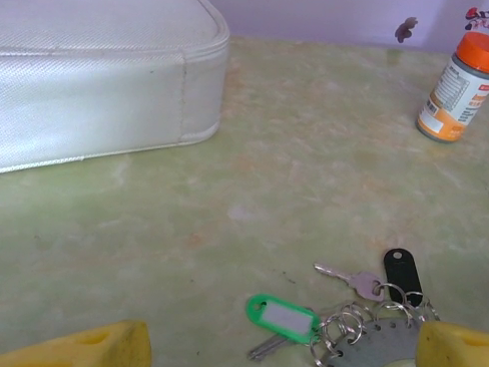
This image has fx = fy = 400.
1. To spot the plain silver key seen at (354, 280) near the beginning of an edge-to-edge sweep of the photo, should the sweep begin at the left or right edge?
right
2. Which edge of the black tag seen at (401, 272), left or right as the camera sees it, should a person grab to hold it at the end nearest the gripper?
left
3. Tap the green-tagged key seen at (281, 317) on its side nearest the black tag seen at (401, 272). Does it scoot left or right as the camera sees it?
left
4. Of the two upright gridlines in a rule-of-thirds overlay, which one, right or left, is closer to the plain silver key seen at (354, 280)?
right
